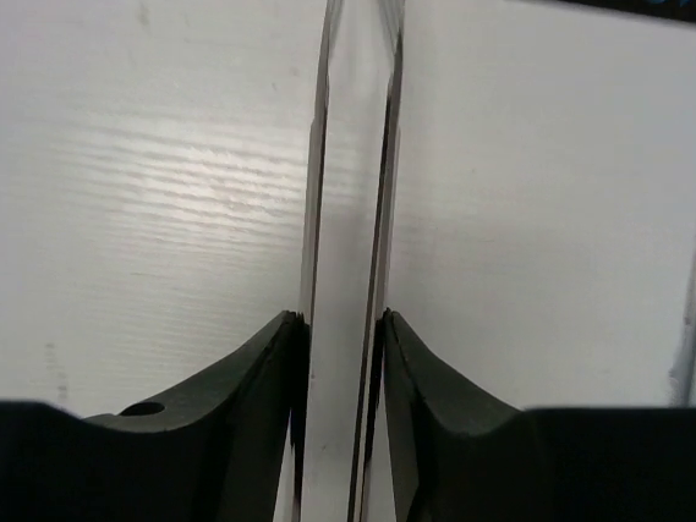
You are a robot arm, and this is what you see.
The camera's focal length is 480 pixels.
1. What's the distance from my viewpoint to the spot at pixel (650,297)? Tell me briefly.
The spot at pixel (650,297) lies at roughly 22.0 centimetres from the camera.
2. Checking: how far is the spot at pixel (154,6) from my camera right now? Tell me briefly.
In this image, the depth of the spot at pixel (154,6) is roughly 19.7 centimetres.
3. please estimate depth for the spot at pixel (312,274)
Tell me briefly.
The camera is separated from the spot at pixel (312,274) by 20.9 centimetres.
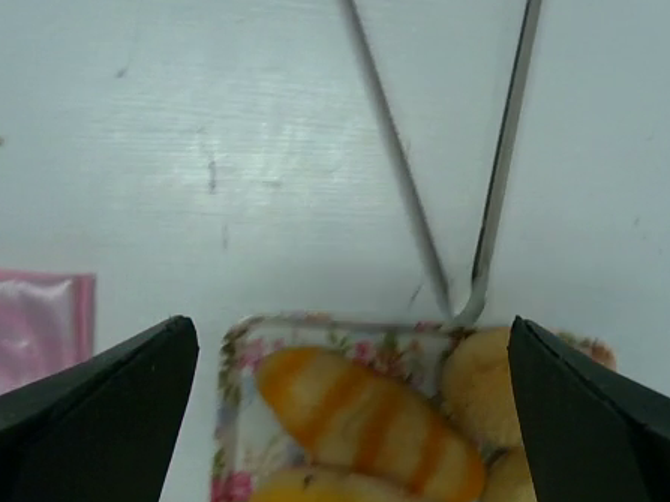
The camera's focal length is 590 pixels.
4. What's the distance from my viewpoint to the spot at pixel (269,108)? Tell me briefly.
The spot at pixel (269,108) lies at roughly 32.0 centimetres from the camera.
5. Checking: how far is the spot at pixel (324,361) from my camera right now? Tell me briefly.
In this image, the depth of the spot at pixel (324,361) is roughly 29.9 centimetres.
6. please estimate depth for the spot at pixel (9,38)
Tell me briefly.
The camera is separated from the spot at pixel (9,38) by 31.9 centimetres.
